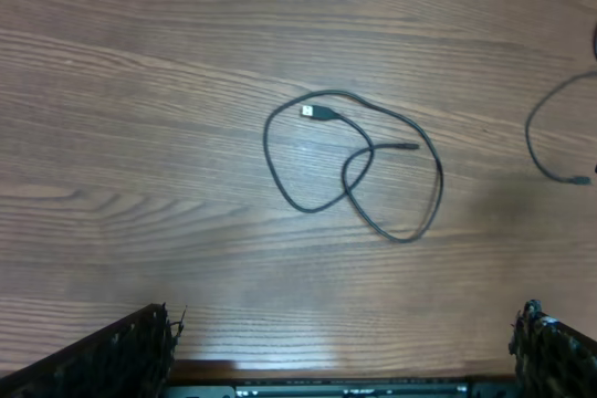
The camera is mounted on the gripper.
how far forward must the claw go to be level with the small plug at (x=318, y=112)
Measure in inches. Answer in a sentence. The small plug at (x=318, y=112) lies ahead of the gripper tips, along the gripper axis, by 15.0in.
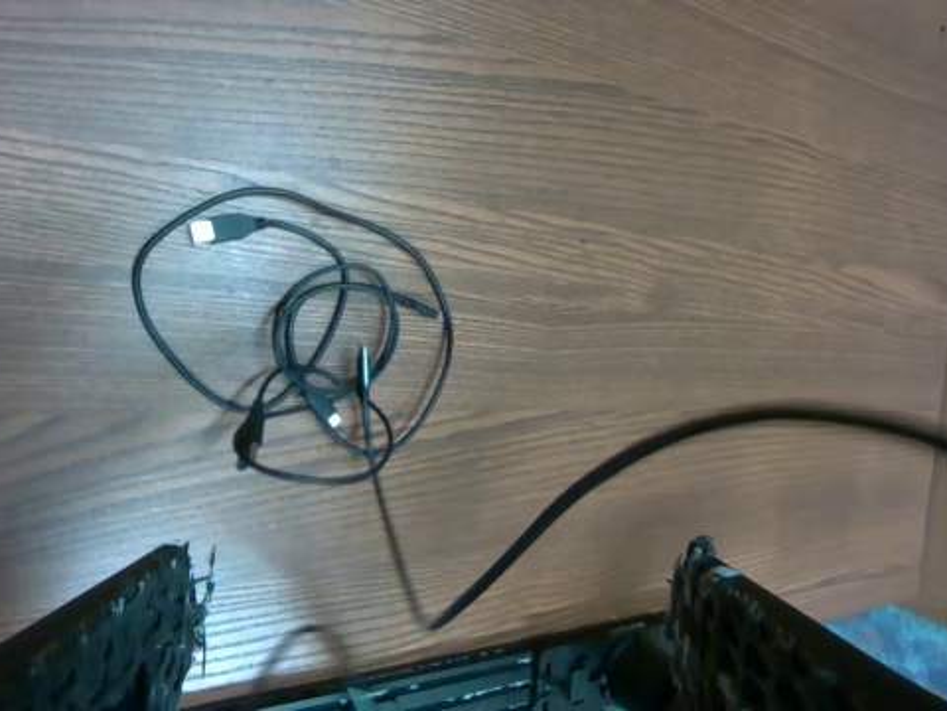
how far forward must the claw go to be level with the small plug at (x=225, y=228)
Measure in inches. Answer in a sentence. The small plug at (x=225, y=228) lies ahead of the gripper tips, along the gripper axis, by 13.4in.
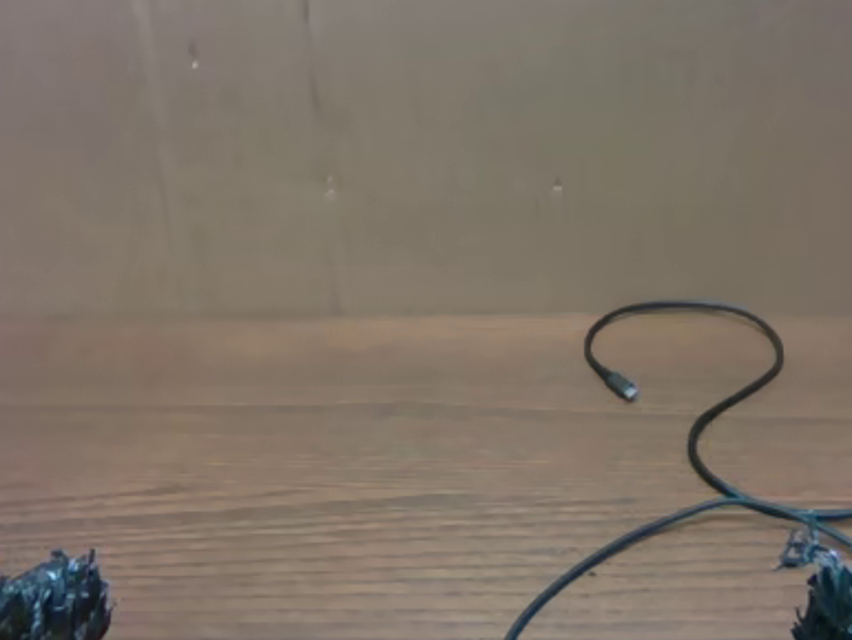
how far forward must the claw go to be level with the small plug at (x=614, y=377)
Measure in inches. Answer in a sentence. The small plug at (x=614, y=377) lies ahead of the gripper tips, along the gripper axis, by 15.3in.
